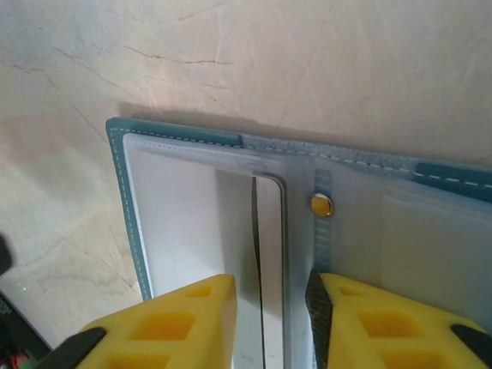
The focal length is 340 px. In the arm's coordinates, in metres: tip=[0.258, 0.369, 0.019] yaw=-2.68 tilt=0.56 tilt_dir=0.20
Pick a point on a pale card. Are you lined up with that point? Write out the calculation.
Pale card: pixel (270, 241)
Where the gripper would land: (275, 291)
Gap right in the picture ≈ -0.001 m
Gap up in the picture ≈ 0.015 m
Picture right, in the arm's axes = (cos(yaw), sin(yaw)) = (cos(-2.68), sin(-2.68)) = (-0.895, -0.445)
Picture up, in the arm's axes = (-sin(yaw), cos(yaw)) = (0.445, -0.895)
Move = gap right * picture right + gap up * picture up = -0.001 * (-0.895, -0.445) + 0.015 * (0.445, -0.895) = (0.008, -0.013) m
New position = tip + move = (0.258, 0.369) + (0.008, -0.013) = (0.266, 0.356) m
Length of the move = sqrt(0.008^2 + (-0.013)^2) = 0.015 m
Lined up (within 0.02 m)? 0.015 < 0.02, so yes
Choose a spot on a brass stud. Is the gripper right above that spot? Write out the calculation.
Brass stud: pixel (321, 206)
Where the gripper would land: (275, 291)
Gap right in the picture ≈ 0.012 m
Gap up in the picture ≈ 0.029 m
Picture right, in the arm's axes = (cos(yaw), sin(yaw)) = (cos(-2.68), sin(-2.68)) = (-0.895, -0.445)
Picture up, in the arm's axes = (-sin(yaw), cos(yaw)) = (0.445, -0.895)
Move = gap right * picture right + gap up * picture up = 0.012 * (-0.895, -0.445) + 0.029 * (0.445, -0.895) = (0.002, -0.031) m
New position = tip + move = (0.258, 0.369) + (0.002, -0.031) = (0.260, 0.338) m
Length of the move = sqrt(0.002^2 + (-0.031)^2) = 0.031 m
Lined up (within 0.02 m)? 0.031 >= 0.02, so no
